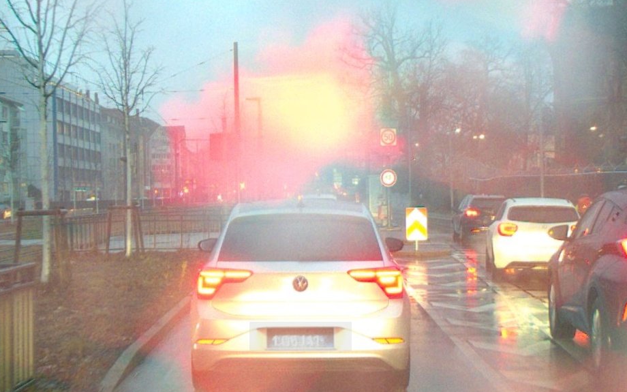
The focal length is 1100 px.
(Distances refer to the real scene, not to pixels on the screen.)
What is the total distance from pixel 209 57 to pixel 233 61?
0.18 meters

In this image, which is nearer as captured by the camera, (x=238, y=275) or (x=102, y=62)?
(x=102, y=62)

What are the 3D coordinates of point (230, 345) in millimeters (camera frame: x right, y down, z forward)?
(-582, 1007, 7798)

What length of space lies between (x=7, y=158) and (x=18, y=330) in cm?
125

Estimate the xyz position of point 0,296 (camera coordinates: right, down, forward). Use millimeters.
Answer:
(-2007, 612, 7112)

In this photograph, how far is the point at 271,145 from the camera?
26.1 ft

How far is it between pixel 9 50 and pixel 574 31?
54827mm

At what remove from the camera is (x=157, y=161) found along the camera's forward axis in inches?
287

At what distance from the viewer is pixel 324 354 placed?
7.78 m

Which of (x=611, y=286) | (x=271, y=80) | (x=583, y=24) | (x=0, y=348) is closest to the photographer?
(x=0, y=348)

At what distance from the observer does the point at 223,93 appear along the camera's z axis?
7.47m

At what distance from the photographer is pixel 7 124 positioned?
708 centimetres

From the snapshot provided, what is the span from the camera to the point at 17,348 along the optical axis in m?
7.32

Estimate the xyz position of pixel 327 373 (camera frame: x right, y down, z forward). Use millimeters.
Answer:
(98, 1192, 7782)

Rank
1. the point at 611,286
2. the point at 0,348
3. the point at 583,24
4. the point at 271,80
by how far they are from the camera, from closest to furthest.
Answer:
1. the point at 0,348
2. the point at 271,80
3. the point at 611,286
4. the point at 583,24

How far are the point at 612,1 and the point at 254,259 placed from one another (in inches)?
1972

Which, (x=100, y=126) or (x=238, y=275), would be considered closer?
(x=100, y=126)

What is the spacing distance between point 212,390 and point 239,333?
421 millimetres

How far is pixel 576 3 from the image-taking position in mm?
60214

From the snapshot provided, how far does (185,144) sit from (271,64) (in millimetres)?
847

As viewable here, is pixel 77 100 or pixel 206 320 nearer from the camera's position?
pixel 77 100

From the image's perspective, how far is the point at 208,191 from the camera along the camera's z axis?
773cm

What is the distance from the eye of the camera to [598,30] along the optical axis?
177 ft
